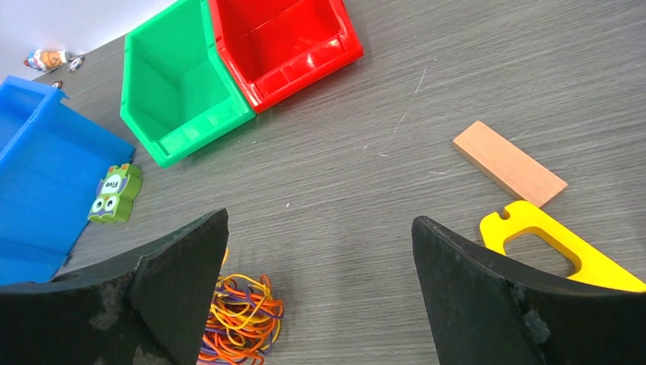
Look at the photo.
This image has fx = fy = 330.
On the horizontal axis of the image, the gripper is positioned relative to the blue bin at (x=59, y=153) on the right.
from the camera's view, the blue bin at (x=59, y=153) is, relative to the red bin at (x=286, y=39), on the left.
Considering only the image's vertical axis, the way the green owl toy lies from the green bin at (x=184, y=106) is down.
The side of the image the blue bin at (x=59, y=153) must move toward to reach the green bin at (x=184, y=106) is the right.
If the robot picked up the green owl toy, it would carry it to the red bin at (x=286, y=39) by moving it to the right in the frame.
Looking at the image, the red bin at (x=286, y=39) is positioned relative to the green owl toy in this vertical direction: up.
